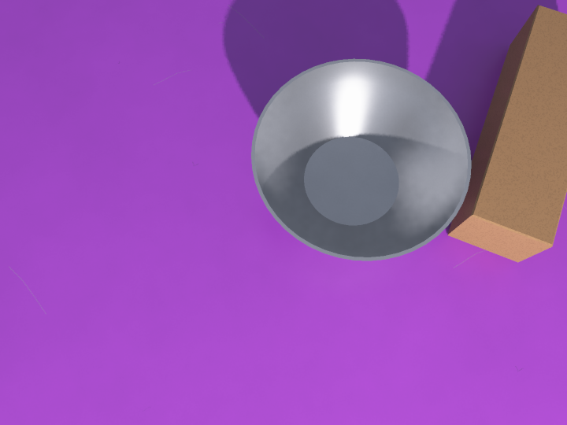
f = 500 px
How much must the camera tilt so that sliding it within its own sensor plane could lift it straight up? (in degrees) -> 73
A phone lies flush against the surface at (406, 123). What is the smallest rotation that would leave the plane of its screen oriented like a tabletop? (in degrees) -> 53
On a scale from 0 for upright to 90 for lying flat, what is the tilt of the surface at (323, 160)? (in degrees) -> 90
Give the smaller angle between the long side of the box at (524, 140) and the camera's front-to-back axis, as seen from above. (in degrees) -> 23
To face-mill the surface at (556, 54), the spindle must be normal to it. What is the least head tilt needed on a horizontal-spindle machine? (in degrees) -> 90
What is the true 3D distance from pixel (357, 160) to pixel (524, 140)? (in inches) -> 3.6
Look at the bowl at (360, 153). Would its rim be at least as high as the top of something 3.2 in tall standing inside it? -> no
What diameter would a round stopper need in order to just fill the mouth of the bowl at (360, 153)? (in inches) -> 4.4
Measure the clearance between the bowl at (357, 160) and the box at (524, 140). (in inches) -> 0.4
